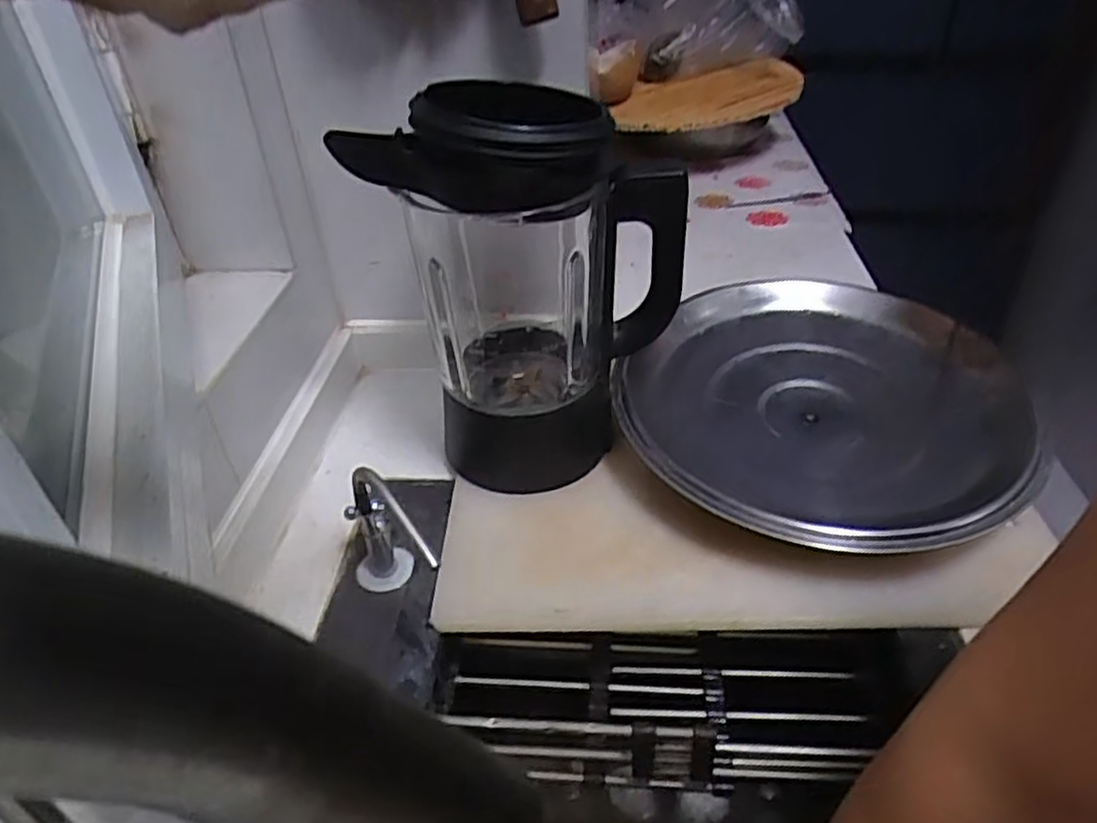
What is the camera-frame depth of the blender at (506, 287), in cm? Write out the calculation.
Edges: (509, 81), (509, 495)
Actual size across the line of sight ≈ 33.2 cm
Size in pixels = 495 − 81 = 414 px
Focal length ≈ 740 px
Distance = focal length × actual size / size in pixels = 740 × 33.2 / 414 = 59.3 cm
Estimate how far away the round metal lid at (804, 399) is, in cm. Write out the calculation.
Edges: (614, 415), (1037, 418)
Actual size across the line of sight ≈ 35.4 cm
Size in pixels = √((1037 − 614)² + (418 − 415)²) = 423 px
Distance = focal length × actual size / size in pixels = 740 × 35.4 / 423 = 61.9 cm
